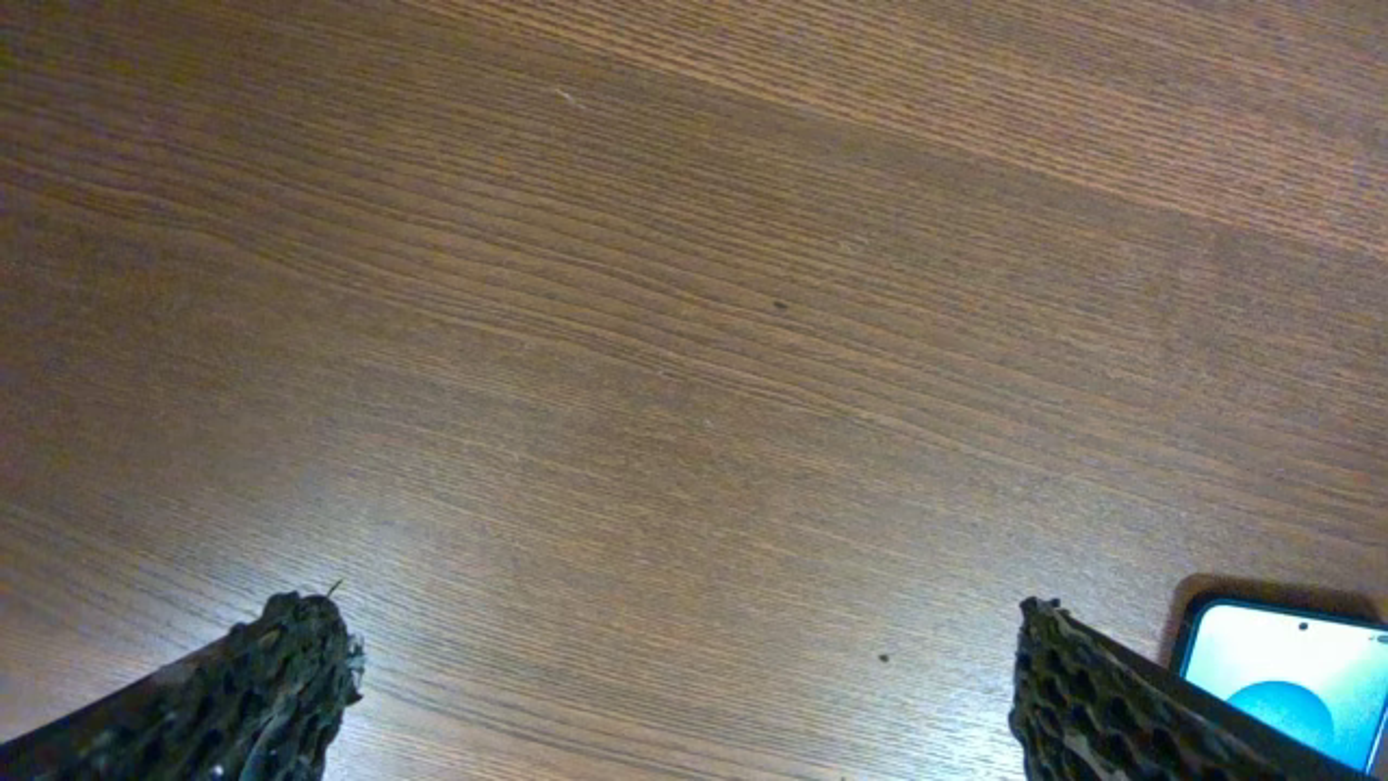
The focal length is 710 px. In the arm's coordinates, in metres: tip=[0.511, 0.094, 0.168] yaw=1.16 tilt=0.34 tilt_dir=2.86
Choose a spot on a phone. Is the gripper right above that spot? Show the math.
Phone: pixel (1289, 662)
Where the gripper would land: (714, 425)
Offset right in the picture ≈ 0.221 m
Offset up in the picture ≈ -0.087 m
Picture right, in the arm's axes = (cos(yaw), sin(yaw)) = (cos(1.16), sin(1.16)) = (0.399, 0.917)
Picture up, in the arm's axes = (-sin(yaw), cos(yaw)) = (-0.917, 0.399)
Move = offset right × picture right + offset up × picture up = 0.221 × (0.399, 0.917) + (-0.087) × (-0.917, 0.399) = (0.168, 0.168) m
New position = tip + move = (0.511, 0.094) + (0.168, 0.168) = (0.679, 0.262) m
Distance to move = √(0.168² + 0.168²) = 0.238 m
Lined up (within 0.02 m)? 0.238 ≥ 0.02, so no
